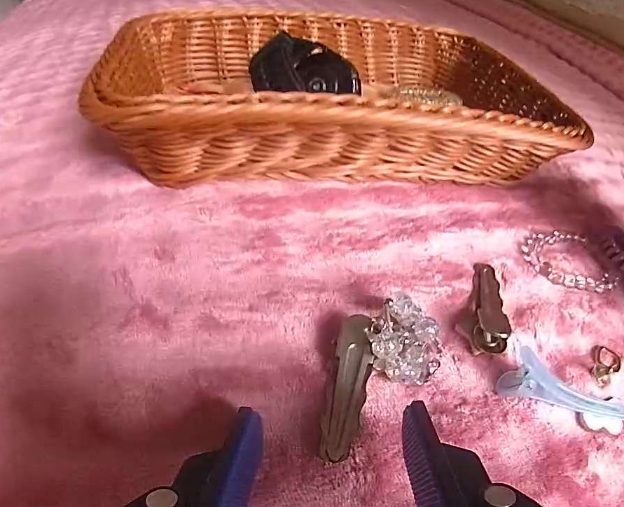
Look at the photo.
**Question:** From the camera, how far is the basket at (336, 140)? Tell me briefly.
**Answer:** Depth: 20.5 cm.

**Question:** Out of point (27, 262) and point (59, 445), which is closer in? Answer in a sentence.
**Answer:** Point (59, 445) is closer to the camera.

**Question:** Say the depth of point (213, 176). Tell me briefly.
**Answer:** About 21.6 cm from the camera.

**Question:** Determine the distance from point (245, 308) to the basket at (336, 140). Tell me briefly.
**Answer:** Looks like 9.4 cm.

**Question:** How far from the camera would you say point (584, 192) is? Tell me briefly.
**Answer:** About 28.1 cm from the camera.

